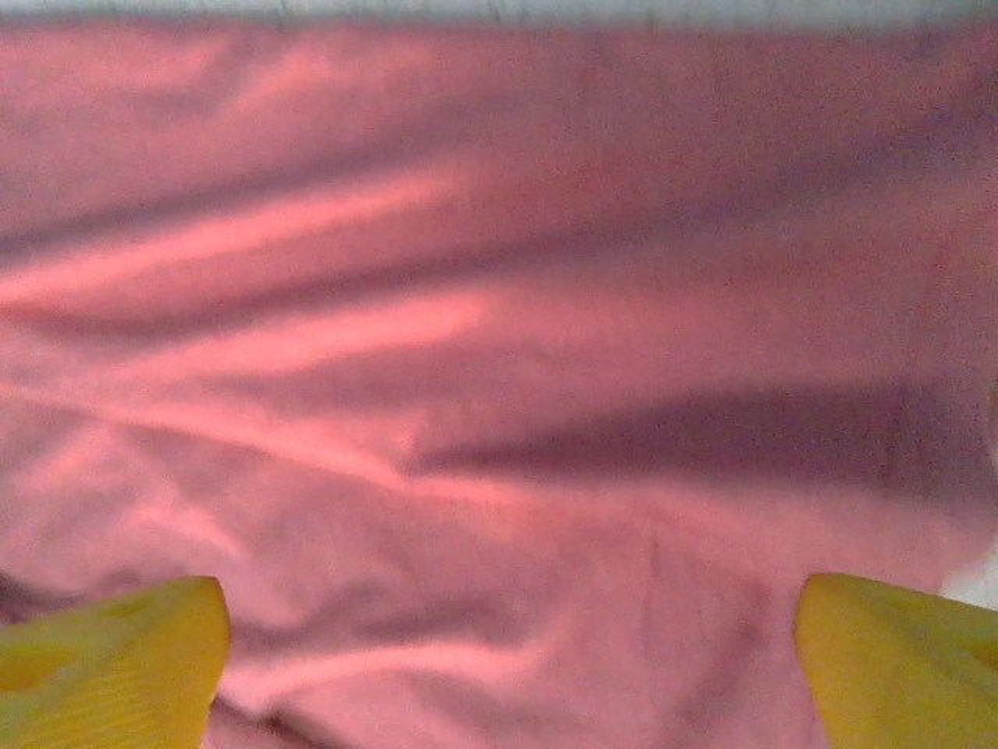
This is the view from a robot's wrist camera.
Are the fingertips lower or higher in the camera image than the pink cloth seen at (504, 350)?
In the camera image, the fingertips appear lower than the pink cloth seen at (504, 350).
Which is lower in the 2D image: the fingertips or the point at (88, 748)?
The point at (88, 748) is lower in the 2D image.
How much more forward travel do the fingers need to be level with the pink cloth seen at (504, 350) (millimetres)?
Close to 100 millimeters.
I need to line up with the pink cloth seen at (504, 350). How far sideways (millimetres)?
It's 1 millimeter to the left.
